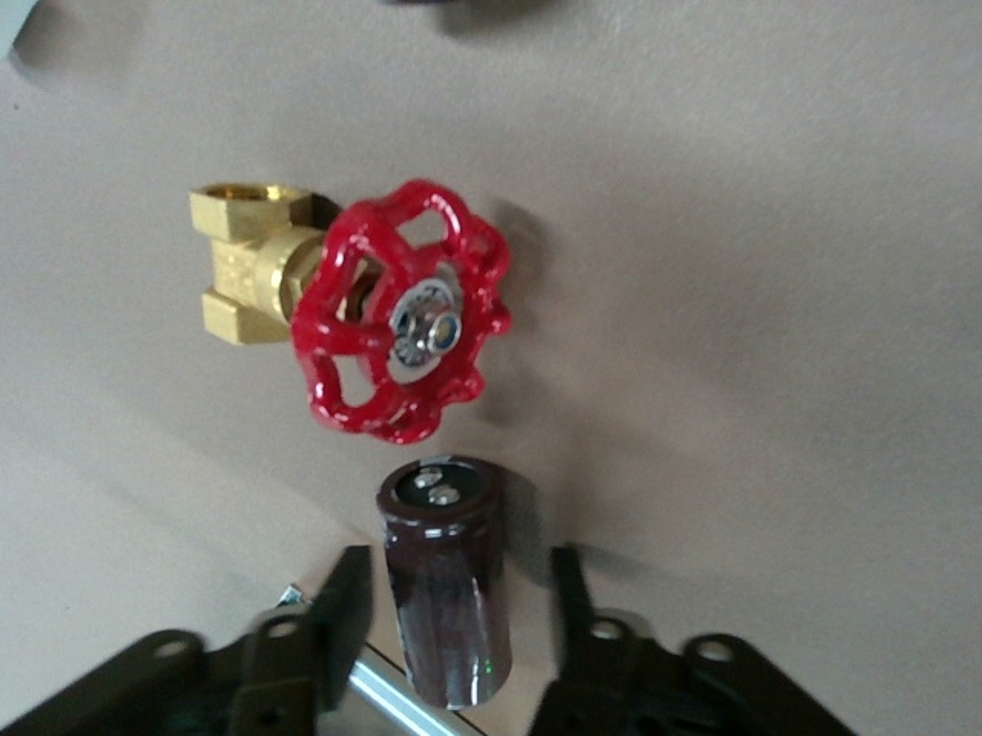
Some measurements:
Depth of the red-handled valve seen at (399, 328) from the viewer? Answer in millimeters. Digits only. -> 107
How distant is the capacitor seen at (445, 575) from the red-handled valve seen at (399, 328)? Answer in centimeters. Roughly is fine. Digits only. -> 6
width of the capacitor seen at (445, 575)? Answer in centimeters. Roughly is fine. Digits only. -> 3
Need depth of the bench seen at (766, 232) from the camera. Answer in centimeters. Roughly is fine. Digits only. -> 11
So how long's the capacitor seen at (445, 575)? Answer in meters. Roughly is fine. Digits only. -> 0.06
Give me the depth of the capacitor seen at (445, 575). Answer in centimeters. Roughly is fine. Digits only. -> 14
